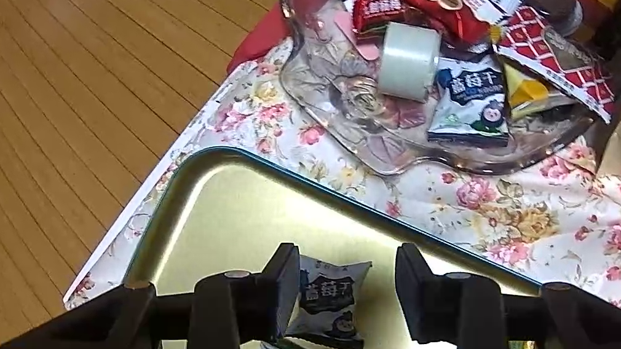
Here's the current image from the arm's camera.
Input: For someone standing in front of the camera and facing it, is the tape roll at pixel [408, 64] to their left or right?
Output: left
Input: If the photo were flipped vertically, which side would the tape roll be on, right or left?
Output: right
